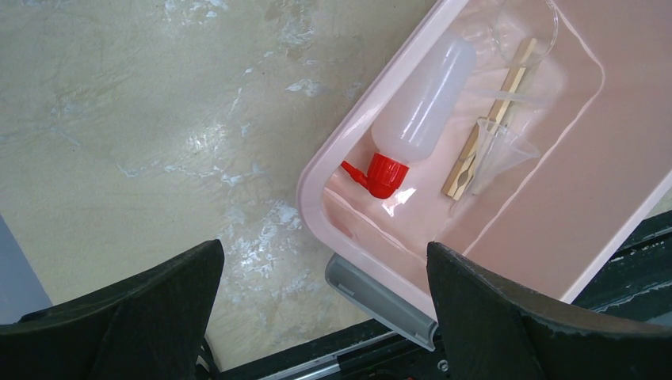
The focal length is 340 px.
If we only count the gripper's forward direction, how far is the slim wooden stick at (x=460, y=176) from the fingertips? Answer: 0.174 m.
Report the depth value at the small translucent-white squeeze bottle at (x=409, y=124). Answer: 0.290 m.
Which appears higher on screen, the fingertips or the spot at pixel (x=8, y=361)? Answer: The fingertips.
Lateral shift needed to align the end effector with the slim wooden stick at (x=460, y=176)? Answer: 0.135 m to the right.
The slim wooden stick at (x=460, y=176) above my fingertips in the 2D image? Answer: Yes.
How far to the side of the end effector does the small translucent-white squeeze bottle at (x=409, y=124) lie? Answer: 0.066 m to the right.
